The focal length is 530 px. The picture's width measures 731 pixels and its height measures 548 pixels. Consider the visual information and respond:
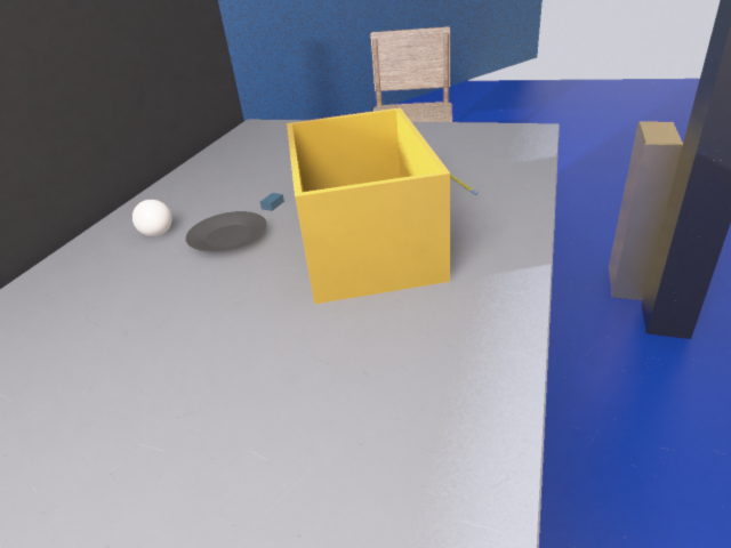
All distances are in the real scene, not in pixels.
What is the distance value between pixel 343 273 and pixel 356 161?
0.989 ft

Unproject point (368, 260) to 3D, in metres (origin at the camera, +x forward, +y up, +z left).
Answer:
(0.727, 0.018, -0.004)

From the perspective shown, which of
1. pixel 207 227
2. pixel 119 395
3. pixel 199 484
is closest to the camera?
pixel 199 484

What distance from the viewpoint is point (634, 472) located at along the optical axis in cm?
148.6

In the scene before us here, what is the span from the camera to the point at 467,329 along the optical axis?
67.9 cm

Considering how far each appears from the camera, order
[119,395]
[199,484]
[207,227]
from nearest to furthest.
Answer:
[199,484] → [119,395] → [207,227]

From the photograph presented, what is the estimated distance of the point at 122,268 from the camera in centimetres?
88.3

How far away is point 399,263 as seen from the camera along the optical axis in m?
0.738

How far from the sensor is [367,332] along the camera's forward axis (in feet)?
2.267

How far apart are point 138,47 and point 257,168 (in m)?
0.348

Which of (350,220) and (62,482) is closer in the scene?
(62,482)

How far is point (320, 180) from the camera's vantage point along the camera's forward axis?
96.4 centimetres

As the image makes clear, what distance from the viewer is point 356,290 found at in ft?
2.466

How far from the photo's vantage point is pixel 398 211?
2.274 feet

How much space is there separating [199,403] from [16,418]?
218 millimetres

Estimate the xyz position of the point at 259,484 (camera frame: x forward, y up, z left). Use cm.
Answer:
(51.6, -20.7, 10.4)

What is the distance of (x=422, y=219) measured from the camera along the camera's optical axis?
705 millimetres

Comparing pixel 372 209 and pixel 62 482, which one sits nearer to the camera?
pixel 62 482

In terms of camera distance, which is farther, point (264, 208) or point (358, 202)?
point (264, 208)

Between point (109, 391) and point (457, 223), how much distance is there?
0.590m

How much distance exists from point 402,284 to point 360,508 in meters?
0.344

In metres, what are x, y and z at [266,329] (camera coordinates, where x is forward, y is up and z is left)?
(0.715, -0.075, 0.134)

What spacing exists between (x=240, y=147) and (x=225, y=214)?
1.316ft
